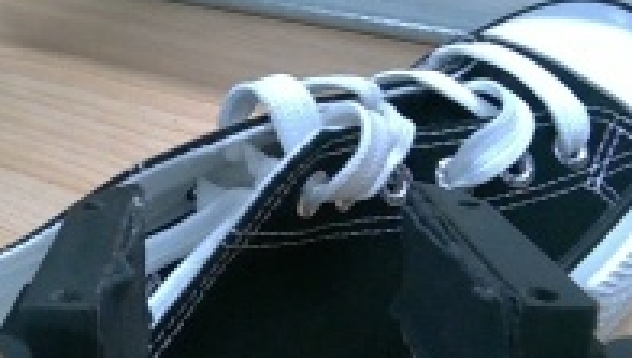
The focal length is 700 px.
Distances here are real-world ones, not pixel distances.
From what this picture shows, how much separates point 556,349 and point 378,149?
0.066m

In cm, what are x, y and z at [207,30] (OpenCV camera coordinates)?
(-5.1, -6.9, 32.5)

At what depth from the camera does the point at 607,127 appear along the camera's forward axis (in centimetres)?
18.6

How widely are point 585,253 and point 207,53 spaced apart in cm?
19.2

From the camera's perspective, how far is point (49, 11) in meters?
0.356

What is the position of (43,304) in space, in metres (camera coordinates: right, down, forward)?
(-0.028, 0.013, 0.069)

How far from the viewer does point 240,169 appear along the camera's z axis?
146mm

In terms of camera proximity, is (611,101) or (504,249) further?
(611,101)

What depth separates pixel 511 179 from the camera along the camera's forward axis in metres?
0.170

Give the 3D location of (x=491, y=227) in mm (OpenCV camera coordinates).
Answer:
(22, 6, 93)

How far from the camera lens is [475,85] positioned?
181mm

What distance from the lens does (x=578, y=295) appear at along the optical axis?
0.077m

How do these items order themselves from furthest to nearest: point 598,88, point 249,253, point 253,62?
point 253,62, point 598,88, point 249,253

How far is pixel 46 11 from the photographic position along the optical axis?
356mm

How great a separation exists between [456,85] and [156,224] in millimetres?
81

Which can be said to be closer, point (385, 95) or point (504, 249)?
point (504, 249)

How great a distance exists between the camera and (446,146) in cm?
16.8

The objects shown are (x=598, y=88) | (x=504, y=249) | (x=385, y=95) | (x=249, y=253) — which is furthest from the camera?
(x=598, y=88)

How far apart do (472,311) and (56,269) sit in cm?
4.8

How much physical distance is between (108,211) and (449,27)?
9.10 inches

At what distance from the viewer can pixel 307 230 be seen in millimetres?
141

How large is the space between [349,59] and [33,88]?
0.141 metres
